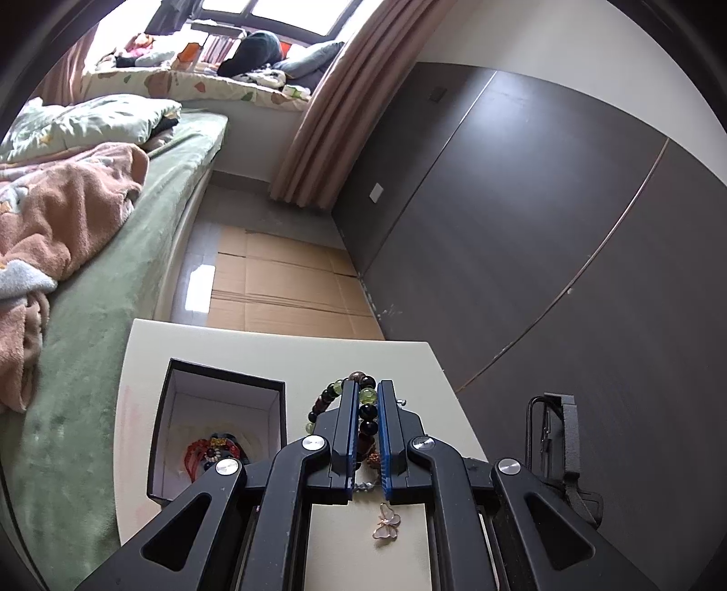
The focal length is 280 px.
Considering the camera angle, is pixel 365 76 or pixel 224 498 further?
pixel 365 76

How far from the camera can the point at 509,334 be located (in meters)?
0.680

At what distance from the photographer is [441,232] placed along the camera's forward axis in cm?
92.8

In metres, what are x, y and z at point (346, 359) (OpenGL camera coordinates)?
(-0.026, -0.055, -0.360)

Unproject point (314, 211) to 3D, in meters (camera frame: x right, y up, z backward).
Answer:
(-0.328, 0.675, -1.686)

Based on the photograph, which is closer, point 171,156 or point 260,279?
point 171,156

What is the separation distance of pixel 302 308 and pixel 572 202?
3.130ft

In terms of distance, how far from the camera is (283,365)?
30.7 cm

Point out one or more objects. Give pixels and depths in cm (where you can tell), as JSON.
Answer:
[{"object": "open box", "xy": [218, 436], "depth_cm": 20.2}, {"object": "bead bracelet", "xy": [365, 411]}]

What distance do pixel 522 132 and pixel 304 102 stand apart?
3.740ft

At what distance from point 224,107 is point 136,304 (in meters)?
1.410

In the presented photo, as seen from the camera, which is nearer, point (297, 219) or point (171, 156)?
point (171, 156)

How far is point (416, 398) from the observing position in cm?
36.7

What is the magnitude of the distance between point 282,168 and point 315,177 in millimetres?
199

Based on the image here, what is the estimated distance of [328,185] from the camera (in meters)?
1.519

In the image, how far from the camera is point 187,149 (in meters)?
0.588

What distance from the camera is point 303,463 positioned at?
0.226 feet

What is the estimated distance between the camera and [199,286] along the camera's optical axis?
855 mm
